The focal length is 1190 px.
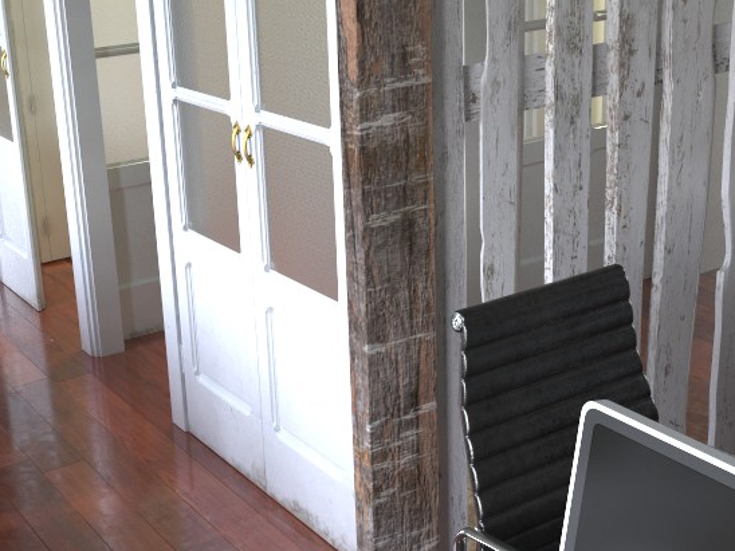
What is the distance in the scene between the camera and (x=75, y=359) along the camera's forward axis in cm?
460

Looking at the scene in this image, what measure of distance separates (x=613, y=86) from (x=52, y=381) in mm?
2577

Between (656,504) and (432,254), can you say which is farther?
(432,254)

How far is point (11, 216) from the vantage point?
5196 mm

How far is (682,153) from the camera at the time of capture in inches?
113

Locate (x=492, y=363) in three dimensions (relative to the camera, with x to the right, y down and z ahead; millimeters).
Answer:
(228, 161, 2197)

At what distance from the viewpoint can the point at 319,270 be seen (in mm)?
3075

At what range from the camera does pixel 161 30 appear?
11.5 ft

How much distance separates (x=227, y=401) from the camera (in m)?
3.69

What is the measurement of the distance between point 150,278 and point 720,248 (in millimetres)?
2518

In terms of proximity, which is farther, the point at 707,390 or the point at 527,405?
the point at 707,390

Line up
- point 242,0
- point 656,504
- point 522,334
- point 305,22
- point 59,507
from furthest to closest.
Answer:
point 59,507 > point 242,0 > point 305,22 > point 522,334 > point 656,504

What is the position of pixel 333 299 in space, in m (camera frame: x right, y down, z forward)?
(-0.09, 0.06, 3.05)

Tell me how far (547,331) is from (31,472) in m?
2.12

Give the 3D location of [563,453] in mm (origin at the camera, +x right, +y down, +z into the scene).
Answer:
(371, 337, 2288)

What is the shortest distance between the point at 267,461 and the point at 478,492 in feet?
4.79

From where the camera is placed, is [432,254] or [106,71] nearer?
[432,254]

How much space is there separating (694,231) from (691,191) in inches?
4.2

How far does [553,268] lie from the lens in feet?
8.96

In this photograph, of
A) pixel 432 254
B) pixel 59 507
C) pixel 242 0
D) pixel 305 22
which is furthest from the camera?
pixel 59 507

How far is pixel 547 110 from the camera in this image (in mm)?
2608

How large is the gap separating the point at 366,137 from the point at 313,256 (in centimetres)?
85

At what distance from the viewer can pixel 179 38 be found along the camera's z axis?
3.46 metres
